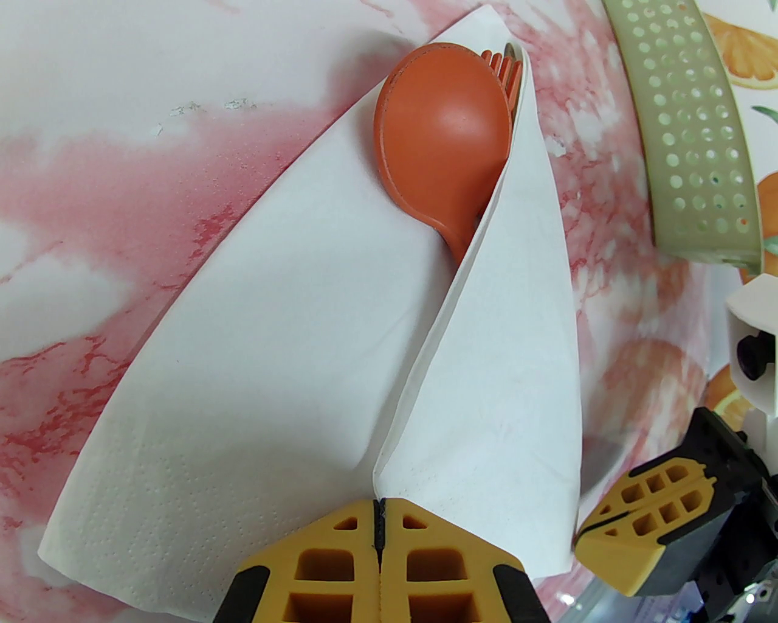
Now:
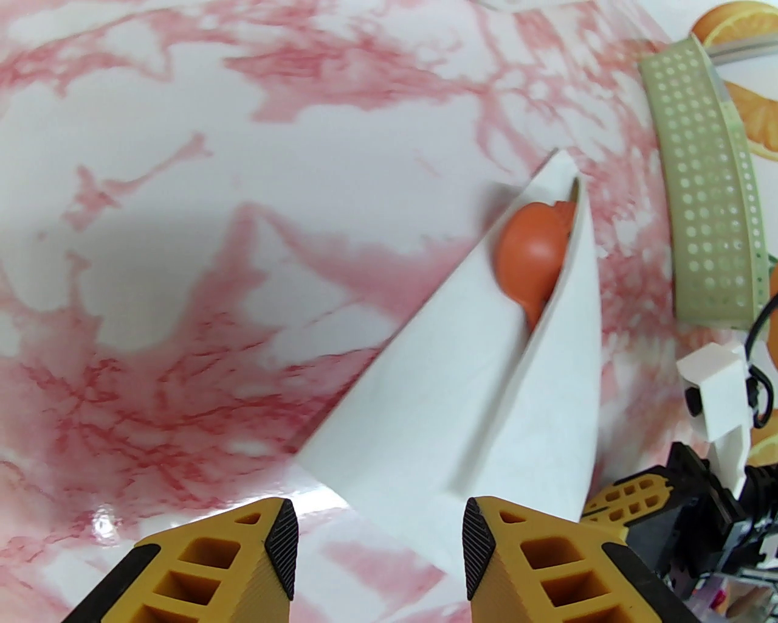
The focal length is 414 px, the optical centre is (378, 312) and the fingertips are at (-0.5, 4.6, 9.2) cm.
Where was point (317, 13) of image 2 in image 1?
out of view
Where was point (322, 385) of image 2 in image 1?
[15, 415]
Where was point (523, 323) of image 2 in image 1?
[439, 256]
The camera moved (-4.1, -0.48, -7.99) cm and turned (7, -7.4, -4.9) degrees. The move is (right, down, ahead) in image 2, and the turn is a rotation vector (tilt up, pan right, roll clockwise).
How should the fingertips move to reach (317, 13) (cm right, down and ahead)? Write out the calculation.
In image 1: out of view, so can't triangulate
Depth by eye ≈ 13.0 cm
Right of the camera ≈ -2.5 cm
Down from the camera ≈ -12.1 cm
From the fingertips = (right, down, depth) − fingertips = (-2.5, -12.1, 13.0) − (-0.5, 4.6, 9.2) = (-2.0, -16.7, 3.8) cm
Would the fingertips close on that exact spot? no
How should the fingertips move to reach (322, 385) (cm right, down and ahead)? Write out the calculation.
In image 1: (15, 415)
Lens distortion: too large to triangulate
Depth by eye ≈ 13.3 cm
Right of the camera = (x − centre x) × depth / focal length = (322 − 378) × 13.3 / 414 = -1.8 cm
Down from the camera = (y − centre y) × depth / focal length = (385 − 312) × 13.3 / 414 = 2.3 cm
From the fingertips = (right, down, depth) − fingertips = (-1.8, 2.3, 13.3) − (-0.5, 4.6, 9.2) = (-1.3, -2.3, 4.1) cm
Would the fingertips close on that exact spot? no
